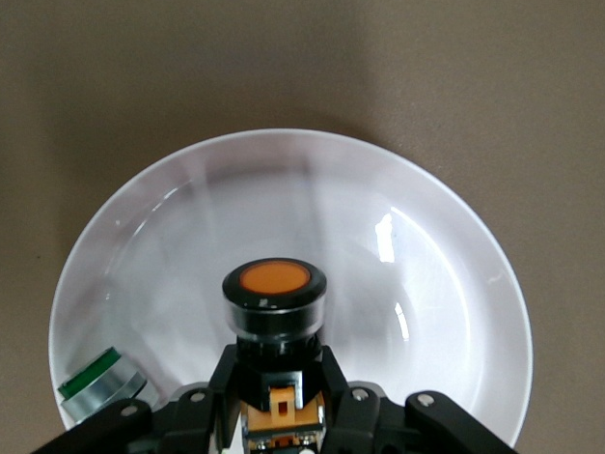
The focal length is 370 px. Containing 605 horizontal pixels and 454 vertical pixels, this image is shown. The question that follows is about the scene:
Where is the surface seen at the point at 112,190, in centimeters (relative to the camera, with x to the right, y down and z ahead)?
(-7.7, -1.5, 15.1)

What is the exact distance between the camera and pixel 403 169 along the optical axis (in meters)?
0.13

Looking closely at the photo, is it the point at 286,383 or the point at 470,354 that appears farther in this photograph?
the point at 470,354

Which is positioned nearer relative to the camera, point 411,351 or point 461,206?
point 461,206

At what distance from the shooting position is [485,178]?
0.14 m

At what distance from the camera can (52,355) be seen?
14.2cm

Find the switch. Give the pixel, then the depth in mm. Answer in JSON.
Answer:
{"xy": [274, 297], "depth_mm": 116}

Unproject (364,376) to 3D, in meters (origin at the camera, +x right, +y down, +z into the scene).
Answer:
(0.026, 0.064, 0.159)

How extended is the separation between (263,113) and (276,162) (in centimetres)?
2.1

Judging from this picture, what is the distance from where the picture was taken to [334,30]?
13.8 centimetres

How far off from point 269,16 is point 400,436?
146 millimetres

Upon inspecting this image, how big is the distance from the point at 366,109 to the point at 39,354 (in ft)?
0.58

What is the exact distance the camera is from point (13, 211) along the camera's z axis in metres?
0.15

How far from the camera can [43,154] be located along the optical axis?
15.0 centimetres

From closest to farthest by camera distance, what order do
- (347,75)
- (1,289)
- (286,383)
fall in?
(286,383), (347,75), (1,289)

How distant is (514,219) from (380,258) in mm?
56

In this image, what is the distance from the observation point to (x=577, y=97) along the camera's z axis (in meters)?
0.14

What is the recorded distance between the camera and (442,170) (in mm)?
146
